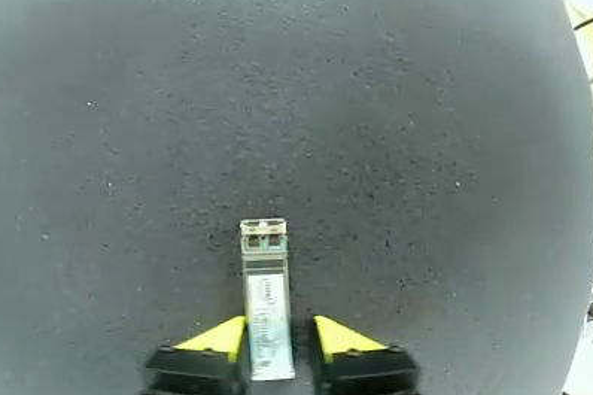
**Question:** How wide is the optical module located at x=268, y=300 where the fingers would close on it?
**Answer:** Just about 1.5 centimeters.

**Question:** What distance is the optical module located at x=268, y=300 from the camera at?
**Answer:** The camera is 9.9 centimeters from the optical module located at x=268, y=300.

